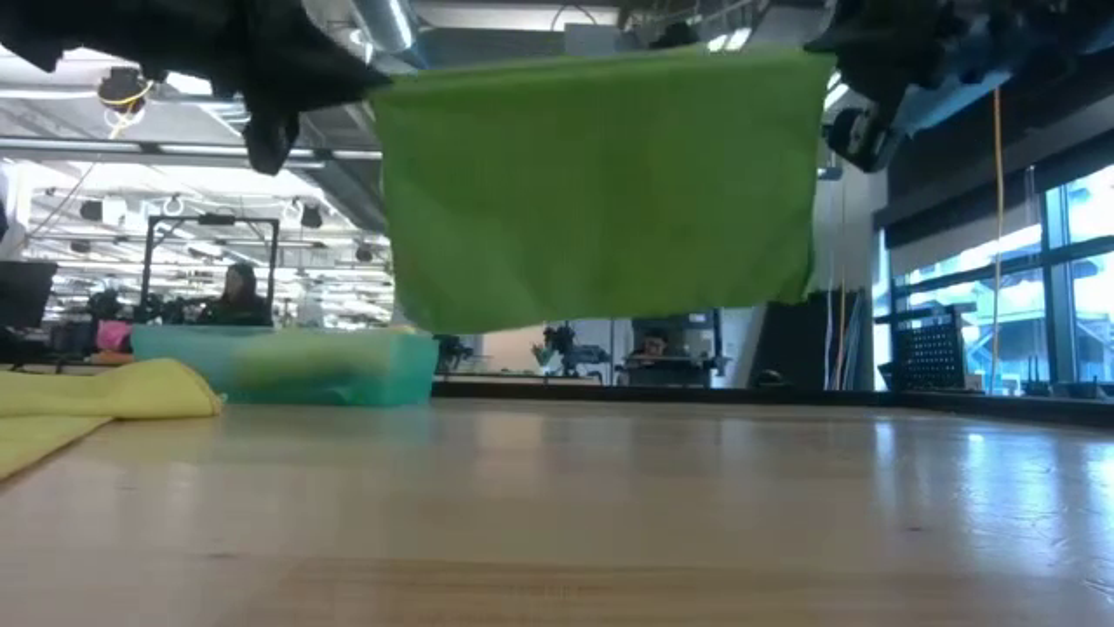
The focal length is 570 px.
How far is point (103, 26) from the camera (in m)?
0.333
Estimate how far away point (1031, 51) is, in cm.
41.6
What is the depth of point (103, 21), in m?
0.331
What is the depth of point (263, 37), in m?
0.326
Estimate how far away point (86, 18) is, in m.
0.330
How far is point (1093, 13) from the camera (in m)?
0.404
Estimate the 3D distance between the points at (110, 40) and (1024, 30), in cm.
60.4
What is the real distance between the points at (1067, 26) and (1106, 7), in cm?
3.3
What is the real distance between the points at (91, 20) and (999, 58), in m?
0.598
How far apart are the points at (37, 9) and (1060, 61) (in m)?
0.678
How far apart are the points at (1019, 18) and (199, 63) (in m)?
0.549
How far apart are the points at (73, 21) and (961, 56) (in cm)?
56.9
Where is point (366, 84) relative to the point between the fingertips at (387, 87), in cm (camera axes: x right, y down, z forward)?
-1.0, 0.2, -1.1
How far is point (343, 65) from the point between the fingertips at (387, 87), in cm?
2.9
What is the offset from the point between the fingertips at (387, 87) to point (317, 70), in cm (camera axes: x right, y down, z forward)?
-3.4, 0.0, -2.8
